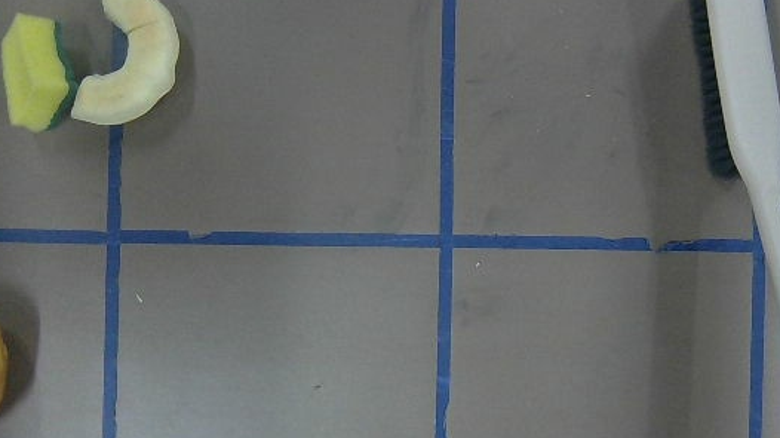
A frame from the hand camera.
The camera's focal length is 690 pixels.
The physical width of the yellow sponge wedge comes out to 4.7 cm.
At its longest, the yellow sponge wedge measures roughly 7.9 cm.
